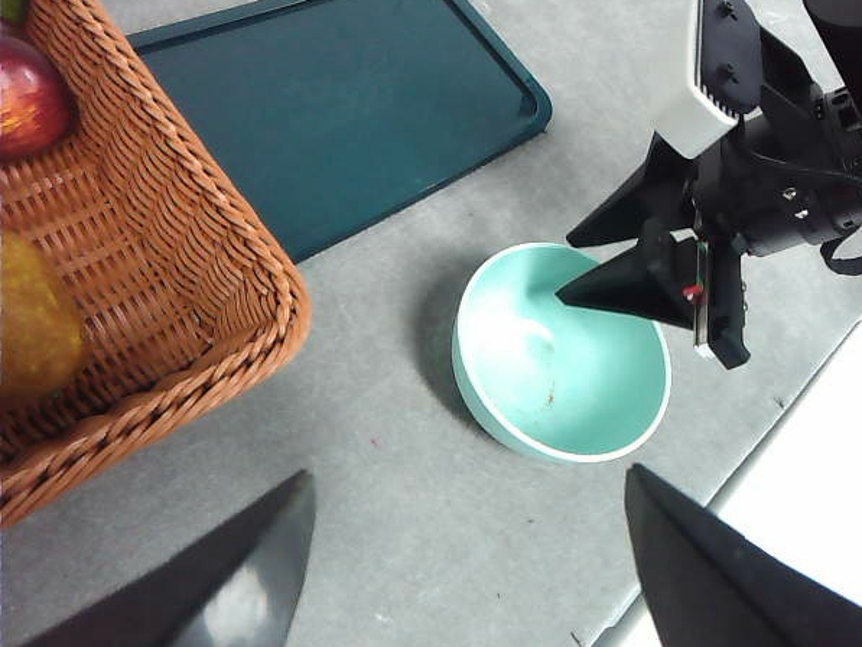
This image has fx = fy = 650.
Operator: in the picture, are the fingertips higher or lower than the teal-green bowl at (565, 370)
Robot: lower
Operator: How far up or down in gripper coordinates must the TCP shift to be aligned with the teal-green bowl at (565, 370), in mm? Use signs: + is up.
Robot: -91
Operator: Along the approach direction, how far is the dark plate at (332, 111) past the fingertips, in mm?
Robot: 324
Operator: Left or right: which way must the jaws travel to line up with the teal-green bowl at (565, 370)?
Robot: right
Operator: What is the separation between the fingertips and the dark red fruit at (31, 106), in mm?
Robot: 281
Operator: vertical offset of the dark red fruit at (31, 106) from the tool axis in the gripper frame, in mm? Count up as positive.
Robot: 62
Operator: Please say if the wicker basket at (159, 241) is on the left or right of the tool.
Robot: left
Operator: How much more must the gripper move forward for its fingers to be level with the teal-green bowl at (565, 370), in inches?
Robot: 10.1
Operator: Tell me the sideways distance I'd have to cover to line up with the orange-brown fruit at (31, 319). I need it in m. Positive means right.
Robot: -0.168
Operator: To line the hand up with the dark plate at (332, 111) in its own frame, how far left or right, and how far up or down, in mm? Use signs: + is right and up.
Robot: -88, 54
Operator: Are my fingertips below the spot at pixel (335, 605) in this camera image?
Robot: no
